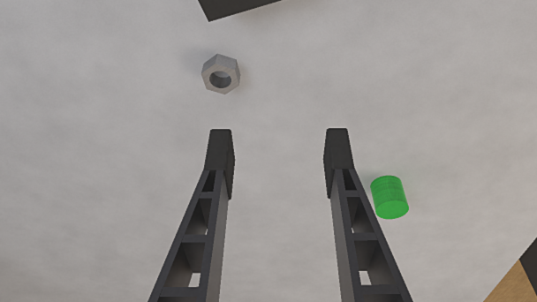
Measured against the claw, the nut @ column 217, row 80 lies left.
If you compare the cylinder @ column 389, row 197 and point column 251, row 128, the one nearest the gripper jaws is point column 251, row 128.
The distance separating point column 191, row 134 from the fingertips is 22cm.
